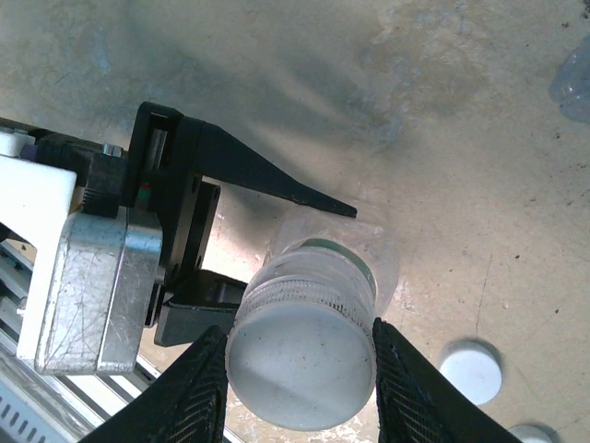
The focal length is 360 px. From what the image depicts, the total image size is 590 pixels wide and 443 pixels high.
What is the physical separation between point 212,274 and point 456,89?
0.19m

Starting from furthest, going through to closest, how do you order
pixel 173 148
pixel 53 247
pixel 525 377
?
1. pixel 525 377
2. pixel 173 148
3. pixel 53 247

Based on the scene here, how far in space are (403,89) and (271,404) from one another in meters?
0.21

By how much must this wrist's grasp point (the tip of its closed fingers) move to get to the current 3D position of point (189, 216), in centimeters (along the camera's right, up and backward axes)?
(-4.8, 3.4, -6.5)

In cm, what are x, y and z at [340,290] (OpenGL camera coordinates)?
(1.2, -1.9, -9.8)

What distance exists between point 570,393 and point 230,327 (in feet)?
0.76

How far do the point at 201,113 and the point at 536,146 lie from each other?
0.23 metres

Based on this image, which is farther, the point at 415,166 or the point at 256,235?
the point at 256,235

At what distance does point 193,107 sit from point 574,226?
268 millimetres

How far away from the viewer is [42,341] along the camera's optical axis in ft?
0.29

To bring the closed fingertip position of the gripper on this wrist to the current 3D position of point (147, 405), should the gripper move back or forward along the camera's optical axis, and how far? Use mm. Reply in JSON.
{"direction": "back", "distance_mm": 38}

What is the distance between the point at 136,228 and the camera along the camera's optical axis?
0.306 feet

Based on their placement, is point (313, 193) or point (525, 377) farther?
point (525, 377)

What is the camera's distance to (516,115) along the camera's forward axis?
8.83 inches

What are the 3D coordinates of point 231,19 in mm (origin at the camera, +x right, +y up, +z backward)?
(-45, 141, -253)

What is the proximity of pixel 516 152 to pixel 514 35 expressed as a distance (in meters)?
0.07

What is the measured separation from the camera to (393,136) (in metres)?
0.24

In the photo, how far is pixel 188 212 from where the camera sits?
0.16 meters

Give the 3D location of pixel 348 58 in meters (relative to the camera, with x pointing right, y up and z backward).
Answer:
(0.035, 0.107, -0.241)

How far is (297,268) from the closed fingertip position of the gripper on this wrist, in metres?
0.02

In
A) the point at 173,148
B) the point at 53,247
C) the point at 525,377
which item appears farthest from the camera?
the point at 525,377

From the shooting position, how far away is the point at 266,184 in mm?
156

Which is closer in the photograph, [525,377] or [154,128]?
[154,128]

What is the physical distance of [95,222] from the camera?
90mm

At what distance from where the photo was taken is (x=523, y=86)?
22.2 centimetres

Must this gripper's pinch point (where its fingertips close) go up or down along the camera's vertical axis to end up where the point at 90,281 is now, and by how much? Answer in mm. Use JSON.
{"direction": "up", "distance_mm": 18}

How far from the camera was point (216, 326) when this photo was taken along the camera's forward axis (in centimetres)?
8.9
